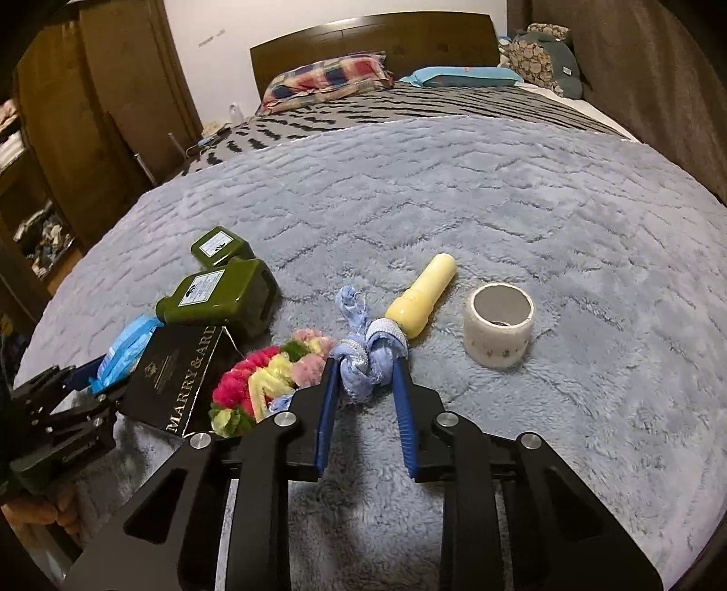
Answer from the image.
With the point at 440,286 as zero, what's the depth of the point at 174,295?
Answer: ~0.024 metres
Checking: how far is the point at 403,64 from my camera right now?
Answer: ~1.149 metres
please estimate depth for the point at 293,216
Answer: ~0.263 metres
